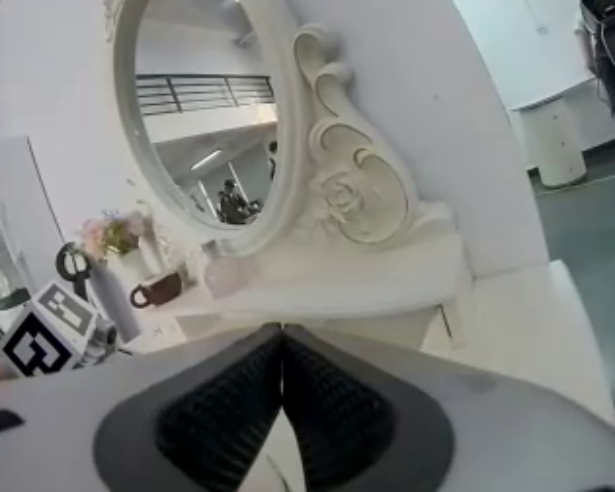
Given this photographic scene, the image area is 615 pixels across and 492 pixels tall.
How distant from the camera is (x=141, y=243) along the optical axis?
78.5cm

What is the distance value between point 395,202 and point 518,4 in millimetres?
3007

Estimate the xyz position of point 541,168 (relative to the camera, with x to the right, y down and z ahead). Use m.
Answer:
(2.040, -0.574, 2.150)

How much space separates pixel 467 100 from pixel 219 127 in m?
0.467

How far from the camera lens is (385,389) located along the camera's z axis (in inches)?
3.01

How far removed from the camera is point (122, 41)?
528 mm

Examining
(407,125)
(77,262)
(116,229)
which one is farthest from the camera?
(77,262)

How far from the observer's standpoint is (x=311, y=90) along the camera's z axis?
37.6cm

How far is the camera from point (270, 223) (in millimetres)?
503

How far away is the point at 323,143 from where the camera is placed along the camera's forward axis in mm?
396

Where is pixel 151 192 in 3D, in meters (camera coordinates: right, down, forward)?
(-0.385, -0.123, 0.661)

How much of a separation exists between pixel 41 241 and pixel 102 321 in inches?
71.49

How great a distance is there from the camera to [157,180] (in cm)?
66.6

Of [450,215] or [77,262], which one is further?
[77,262]

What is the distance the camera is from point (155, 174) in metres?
0.666

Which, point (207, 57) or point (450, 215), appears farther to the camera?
point (207, 57)

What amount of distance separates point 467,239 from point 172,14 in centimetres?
72.7

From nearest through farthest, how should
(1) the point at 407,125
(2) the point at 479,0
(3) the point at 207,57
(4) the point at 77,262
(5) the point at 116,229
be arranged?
(1) the point at 407,125, (3) the point at 207,57, (5) the point at 116,229, (4) the point at 77,262, (2) the point at 479,0

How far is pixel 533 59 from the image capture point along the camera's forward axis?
6.373 ft

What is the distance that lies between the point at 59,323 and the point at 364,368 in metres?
0.254

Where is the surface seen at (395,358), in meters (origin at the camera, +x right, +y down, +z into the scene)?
(0.028, 0.036, 0.093)

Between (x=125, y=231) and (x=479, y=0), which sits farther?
(x=479, y=0)

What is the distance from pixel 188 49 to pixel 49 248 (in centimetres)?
169.8
